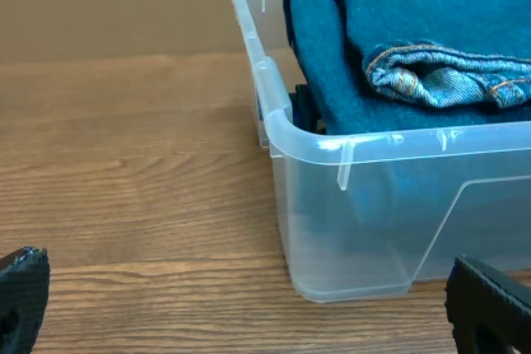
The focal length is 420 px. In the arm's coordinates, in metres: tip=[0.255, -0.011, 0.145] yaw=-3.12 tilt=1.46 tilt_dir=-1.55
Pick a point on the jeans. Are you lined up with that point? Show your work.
Jeans: at (474, 42)
Where the gripper would land, going straight down: below the image
Offset right in the image ≈ 0.166 m
Offset up in the image ≈ 0.223 m
Image right, in the arm's axes = (cos(yaw), sin(yaw)) = (cos(-3.12), sin(-3.12)) = (-1.000, -0.022)
Image up, in the arm's axes = (-sin(yaw), cos(yaw)) = (0.022, -1.000)
Move = offset right × image right + offset up × image up = 0.166 × (-1.000, -0.022) + 0.223 × (0.022, -1.000) = (-0.161, -0.227) m
Goal = tip + move = (0.255, -0.011) + (-0.161, -0.227) = (0.094, -0.238) m
Length of the move = √((-0.161)² + (-0.227)²) = 0.278 m
Lined up (within 0.02 m)? 0.278 ≥ 0.02, so no
